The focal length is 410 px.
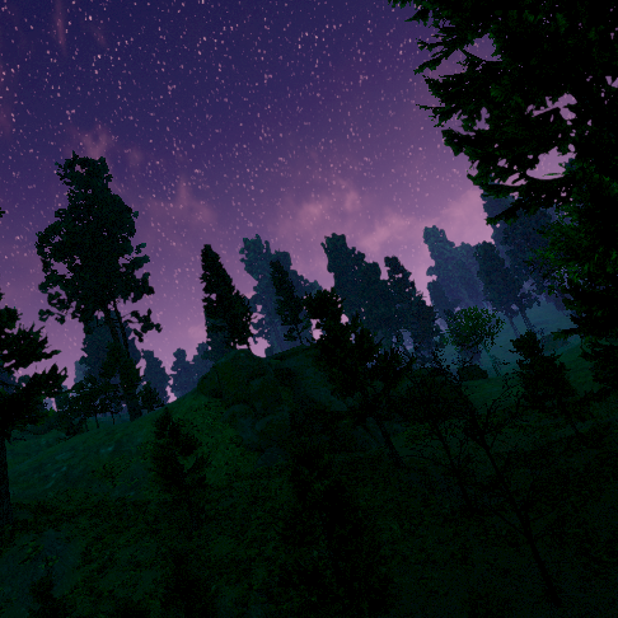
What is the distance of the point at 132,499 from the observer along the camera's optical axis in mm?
30154

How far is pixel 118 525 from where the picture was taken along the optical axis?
22.9 meters

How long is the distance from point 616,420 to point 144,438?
34589 mm

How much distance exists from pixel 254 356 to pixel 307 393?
5.92m

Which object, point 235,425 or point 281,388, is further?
point 281,388

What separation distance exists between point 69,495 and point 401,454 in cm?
2521

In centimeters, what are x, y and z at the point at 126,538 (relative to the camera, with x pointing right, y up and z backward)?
(-953, -1188, -2136)

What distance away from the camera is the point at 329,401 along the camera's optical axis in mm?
36247

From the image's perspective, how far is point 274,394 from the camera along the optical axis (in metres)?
37.0

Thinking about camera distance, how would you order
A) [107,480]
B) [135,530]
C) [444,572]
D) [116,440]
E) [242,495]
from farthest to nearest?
1. [116,440]
2. [107,480]
3. [242,495]
4. [135,530]
5. [444,572]

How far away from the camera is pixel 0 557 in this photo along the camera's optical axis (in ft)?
64.2

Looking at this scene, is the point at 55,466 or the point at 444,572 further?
the point at 55,466

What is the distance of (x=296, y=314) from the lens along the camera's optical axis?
62.1 metres

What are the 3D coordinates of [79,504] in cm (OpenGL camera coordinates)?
(-1682, -1421, -2975)

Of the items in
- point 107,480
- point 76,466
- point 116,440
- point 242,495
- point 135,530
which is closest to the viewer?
point 135,530

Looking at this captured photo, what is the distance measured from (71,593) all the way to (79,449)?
22941mm

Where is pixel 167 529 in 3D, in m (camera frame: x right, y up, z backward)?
(-7.60, -11.69, -21.94)

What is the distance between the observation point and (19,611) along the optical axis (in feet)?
56.5

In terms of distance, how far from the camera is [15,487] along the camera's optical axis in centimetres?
3349

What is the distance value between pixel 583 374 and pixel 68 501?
46.0 meters

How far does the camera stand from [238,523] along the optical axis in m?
21.5

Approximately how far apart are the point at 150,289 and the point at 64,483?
3180cm

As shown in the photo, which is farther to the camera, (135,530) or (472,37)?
(135,530)
